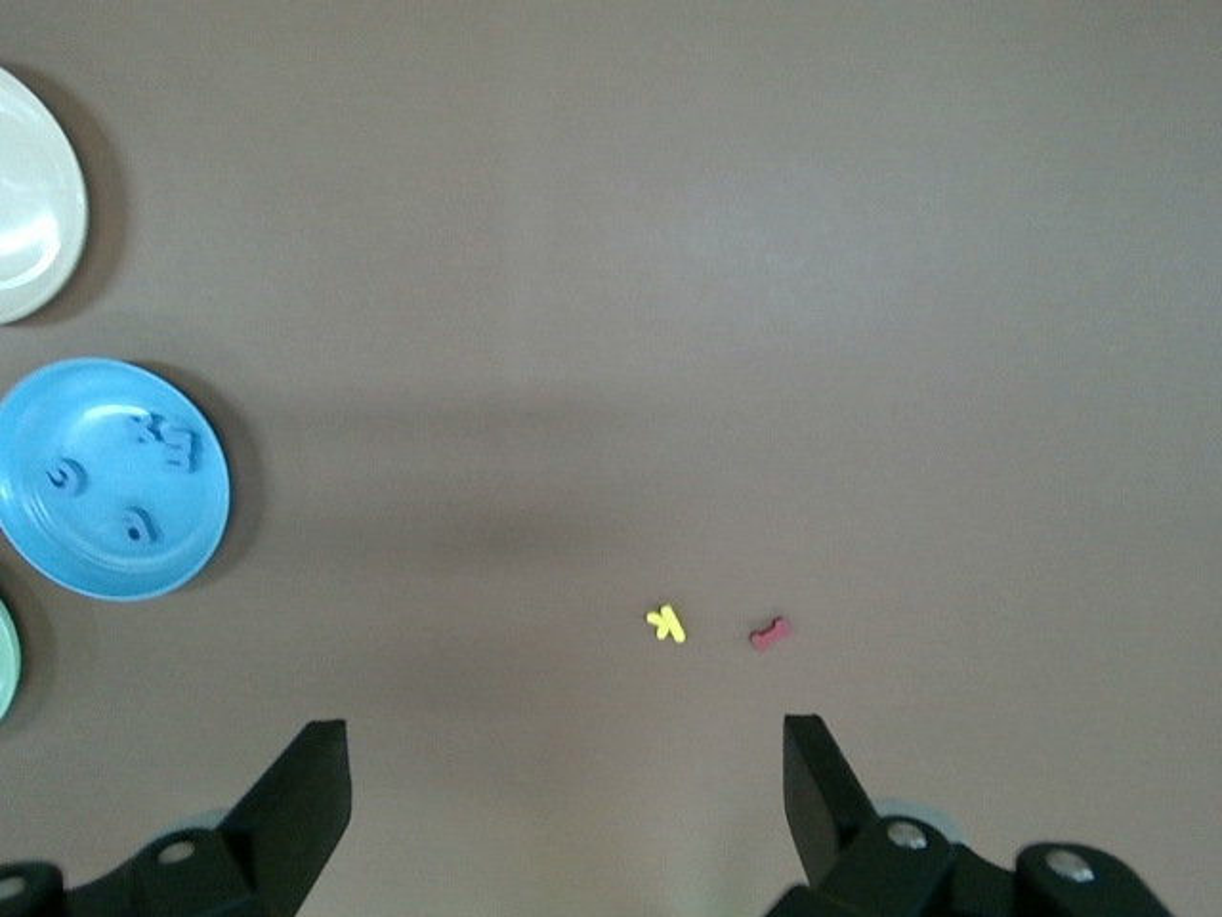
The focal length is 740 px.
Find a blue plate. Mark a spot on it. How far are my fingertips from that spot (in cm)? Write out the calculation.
Where the fingertips would meet: pixel (566, 730), depth ≈ 16.4 cm
Blue plate: pixel (111, 463), depth ≈ 60.5 cm
Ahead = object depth - fingertip depth = 60.5 - 16.4 = 44.1 cm
Right of the fingertips ≈ -40.5 cm
Down from the fingertips ≈ -5.8 cm
Total distance = √(ahead² + right² + down²) = √(44.1² + (-40.5)² + (-5.8)²) = 60.2 cm
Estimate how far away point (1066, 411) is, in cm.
57.9
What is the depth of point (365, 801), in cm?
66.4
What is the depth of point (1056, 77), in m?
0.534
